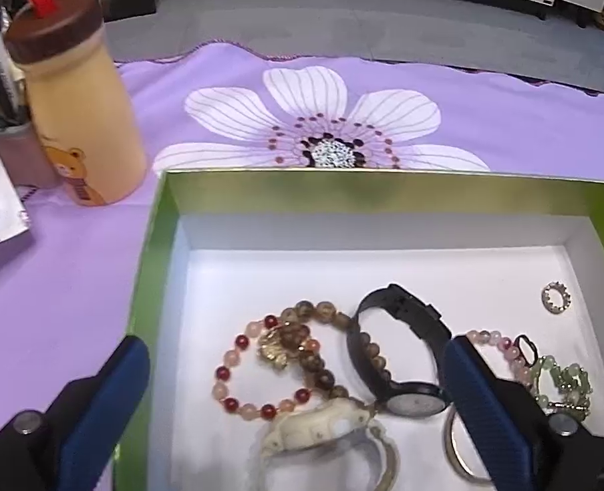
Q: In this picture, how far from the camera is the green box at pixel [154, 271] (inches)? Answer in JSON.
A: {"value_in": 7.0}
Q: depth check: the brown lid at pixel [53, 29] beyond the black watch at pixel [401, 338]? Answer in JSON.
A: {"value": false}
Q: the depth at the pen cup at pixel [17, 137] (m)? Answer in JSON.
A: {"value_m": 0.227}
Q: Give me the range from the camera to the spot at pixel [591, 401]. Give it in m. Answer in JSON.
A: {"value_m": 0.202}
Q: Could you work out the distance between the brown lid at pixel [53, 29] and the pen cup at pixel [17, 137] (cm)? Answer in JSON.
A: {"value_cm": 10.0}
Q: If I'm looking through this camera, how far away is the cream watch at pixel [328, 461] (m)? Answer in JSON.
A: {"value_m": 0.187}
